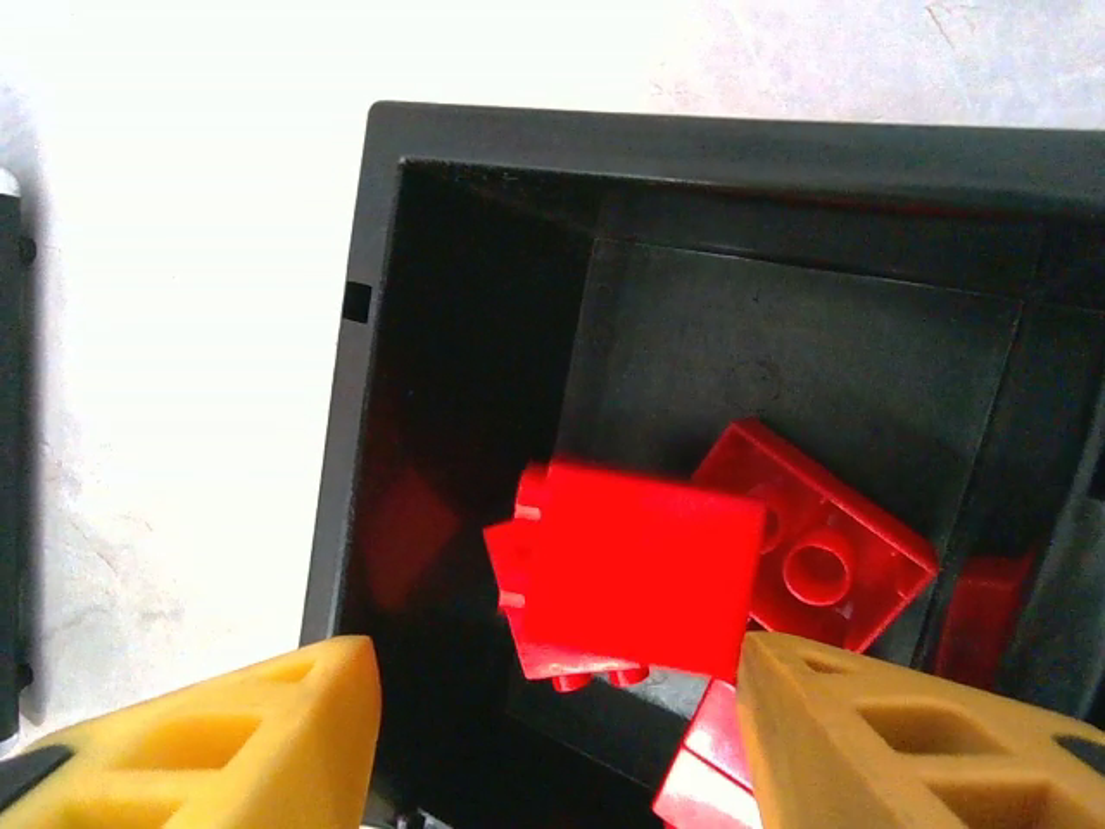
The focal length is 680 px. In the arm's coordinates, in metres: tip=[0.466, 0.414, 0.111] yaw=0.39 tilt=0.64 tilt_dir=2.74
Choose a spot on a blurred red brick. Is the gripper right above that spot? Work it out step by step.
Blurred red brick: pixel (631, 579)
Where the gripper would land: (616, 625)
Error right in the image ~ 0.002 m
Error up in the image ~ 0.007 m
Image right, in the arm's axes = (cos(yaw), sin(yaw)) = (cos(0.39), sin(0.39)) = (0.925, 0.380)
Image up, in the arm's axes = (-sin(yaw), cos(yaw)) = (-0.380, 0.925)
Move = error right * image right + error up * image up = 0.002 * (0.925, 0.380) + 0.007 * (-0.380, 0.925) = (-0.001, 0.007) m
New position = tip + move = (0.466, 0.414) + (-0.001, 0.007) = (0.465, 0.421) m
Length of the move = sqrt((-0.001)**2 + 0.007**2) = 0.007 m
Lined up (within 0.02 m)? 0.007 < 0.02, so yes
